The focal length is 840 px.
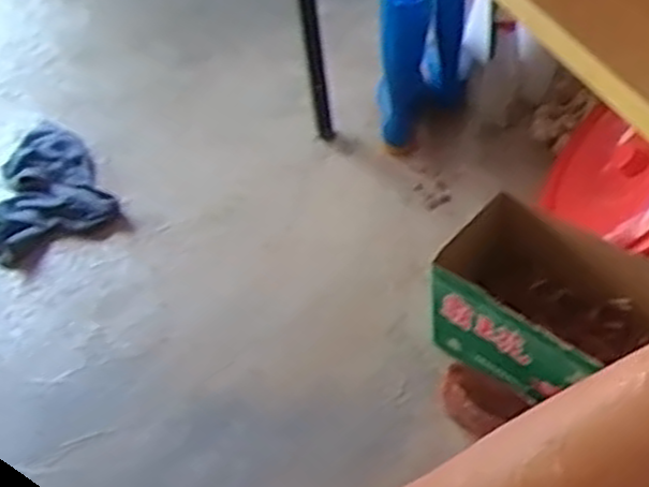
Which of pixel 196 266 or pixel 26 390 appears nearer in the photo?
pixel 26 390

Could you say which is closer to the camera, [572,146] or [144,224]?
[572,146]

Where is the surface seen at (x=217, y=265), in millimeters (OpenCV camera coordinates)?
(-176, 36, 1395)

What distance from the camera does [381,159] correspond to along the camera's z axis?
4.930ft

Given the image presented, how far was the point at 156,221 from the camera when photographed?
1.49 meters

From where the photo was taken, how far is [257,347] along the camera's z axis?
1248 millimetres

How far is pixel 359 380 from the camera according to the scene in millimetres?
1225

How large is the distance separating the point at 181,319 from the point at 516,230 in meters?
0.53

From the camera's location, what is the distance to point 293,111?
1.62m

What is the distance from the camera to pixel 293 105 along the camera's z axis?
5.357 feet

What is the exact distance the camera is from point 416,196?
1.41m

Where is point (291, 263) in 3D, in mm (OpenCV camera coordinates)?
(-54, 32, 1385)

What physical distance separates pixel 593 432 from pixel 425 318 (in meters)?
0.97

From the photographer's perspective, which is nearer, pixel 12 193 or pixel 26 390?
pixel 26 390

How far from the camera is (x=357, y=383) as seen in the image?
1227 mm

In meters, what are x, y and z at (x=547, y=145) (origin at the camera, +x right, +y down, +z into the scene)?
(0.378, -0.166, 1.413)

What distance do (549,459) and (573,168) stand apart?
3.423 ft

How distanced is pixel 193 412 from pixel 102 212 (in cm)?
48.5

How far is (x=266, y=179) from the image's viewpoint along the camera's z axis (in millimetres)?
1518

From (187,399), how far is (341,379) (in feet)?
0.73

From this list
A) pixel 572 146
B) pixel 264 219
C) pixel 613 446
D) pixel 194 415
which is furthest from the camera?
pixel 264 219

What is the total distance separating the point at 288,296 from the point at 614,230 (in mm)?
498

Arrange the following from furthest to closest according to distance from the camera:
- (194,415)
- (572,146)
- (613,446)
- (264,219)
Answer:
(264,219) > (572,146) > (194,415) > (613,446)
